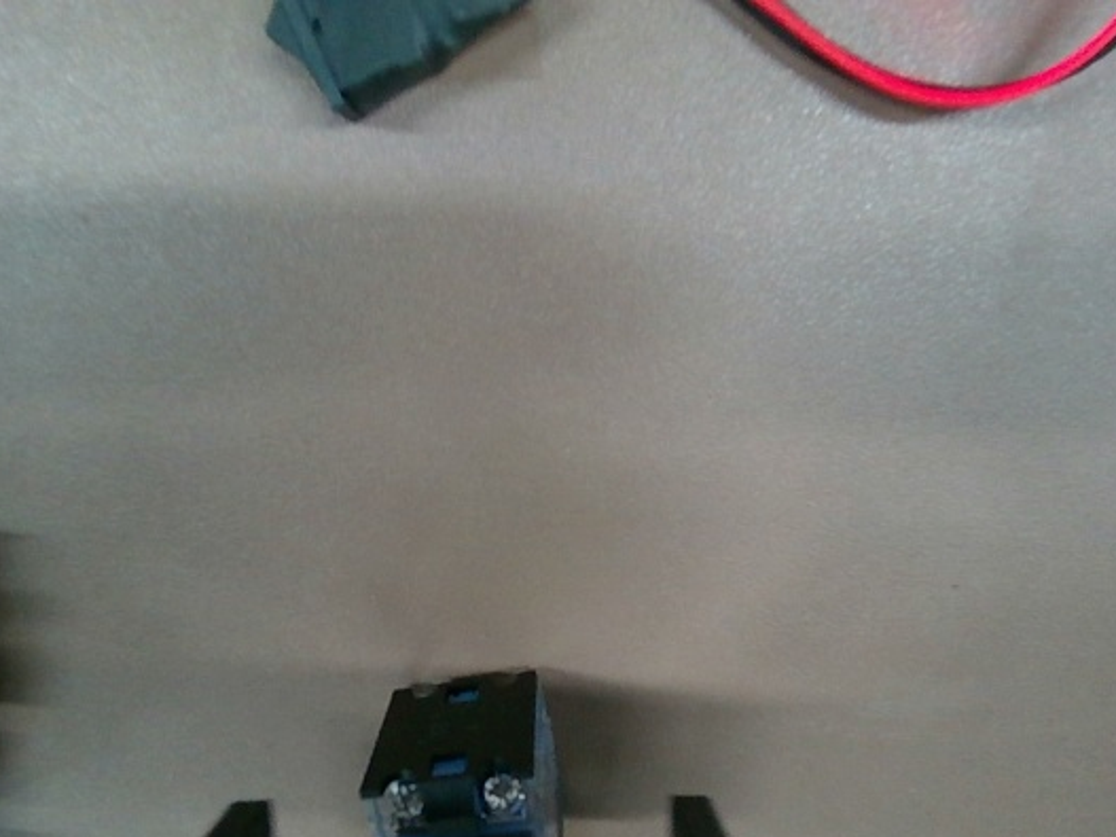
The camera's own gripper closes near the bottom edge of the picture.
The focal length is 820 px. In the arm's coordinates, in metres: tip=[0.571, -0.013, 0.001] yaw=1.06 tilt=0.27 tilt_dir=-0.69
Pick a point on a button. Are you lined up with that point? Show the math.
Button: at (460, 814)
Spot straight below the gripper: (474, 828)
Offset right in the image ~ 0.001 m
Offset up in the image ~ 0.021 m
Image right, in the arm's axes = (cos(yaw), sin(yaw)) = (cos(1.06), sin(1.06)) = (0.489, 0.872)
Image up, in the arm's axes = (-sin(yaw), cos(yaw)) = (-0.872, 0.489)
Move = offset right * image right + offset up * image up = 0.001 * (0.489, 0.872) + 0.021 * (-0.872, 0.489) = (-0.018, 0.011) m
Goal = tip + move = (0.571, -0.013) + (-0.018, 0.011) = (0.553, -0.002) m
Distance to move = sqrt((-0.018)**2 + 0.011**2) = 0.021 m
Lined up (within 0.02 m)? 0.021 >= 0.02, so no
